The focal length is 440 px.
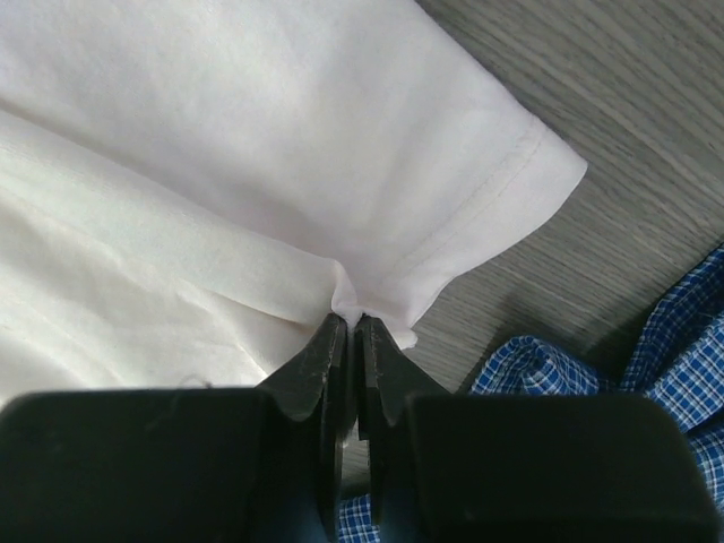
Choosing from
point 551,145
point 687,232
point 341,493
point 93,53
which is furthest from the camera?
point 341,493

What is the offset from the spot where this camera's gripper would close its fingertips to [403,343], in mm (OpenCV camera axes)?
(19, 11, 30)

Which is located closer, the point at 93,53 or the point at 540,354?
the point at 93,53

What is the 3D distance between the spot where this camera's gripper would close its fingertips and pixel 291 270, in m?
0.029

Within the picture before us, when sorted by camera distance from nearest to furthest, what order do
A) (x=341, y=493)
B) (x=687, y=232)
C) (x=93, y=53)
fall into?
1. (x=93, y=53)
2. (x=687, y=232)
3. (x=341, y=493)

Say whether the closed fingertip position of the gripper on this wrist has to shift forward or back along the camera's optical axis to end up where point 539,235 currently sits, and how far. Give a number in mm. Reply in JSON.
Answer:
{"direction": "forward", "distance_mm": 21}

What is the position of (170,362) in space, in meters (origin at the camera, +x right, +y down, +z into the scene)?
(-0.075, 0.035, 0.170)

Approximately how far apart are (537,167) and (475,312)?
64mm

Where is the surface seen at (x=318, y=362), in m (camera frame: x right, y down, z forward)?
(-0.010, 0.020, 0.098)

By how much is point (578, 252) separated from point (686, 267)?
5.0cm

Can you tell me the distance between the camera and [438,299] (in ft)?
0.592

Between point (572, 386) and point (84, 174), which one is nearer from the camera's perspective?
point (84, 174)

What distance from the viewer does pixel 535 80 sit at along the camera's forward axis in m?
0.142

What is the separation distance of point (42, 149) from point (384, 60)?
0.354ft

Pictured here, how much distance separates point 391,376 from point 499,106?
0.099 m

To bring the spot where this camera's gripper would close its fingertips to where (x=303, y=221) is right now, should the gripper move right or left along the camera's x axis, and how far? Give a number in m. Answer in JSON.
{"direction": "left", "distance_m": 0.018}

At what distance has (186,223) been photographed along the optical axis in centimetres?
14.7

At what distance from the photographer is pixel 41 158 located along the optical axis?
13.3cm

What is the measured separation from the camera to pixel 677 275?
185mm

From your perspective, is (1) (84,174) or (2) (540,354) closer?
(1) (84,174)

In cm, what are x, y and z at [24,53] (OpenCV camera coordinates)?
(-9.7, -6.2, 12.5)

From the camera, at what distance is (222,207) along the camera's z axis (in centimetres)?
15.1

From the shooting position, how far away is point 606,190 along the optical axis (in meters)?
0.163

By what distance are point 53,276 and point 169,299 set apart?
0.038 metres

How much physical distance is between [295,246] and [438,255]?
52 mm

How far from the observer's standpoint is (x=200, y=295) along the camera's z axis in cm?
15.9

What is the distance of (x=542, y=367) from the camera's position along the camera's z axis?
159 millimetres
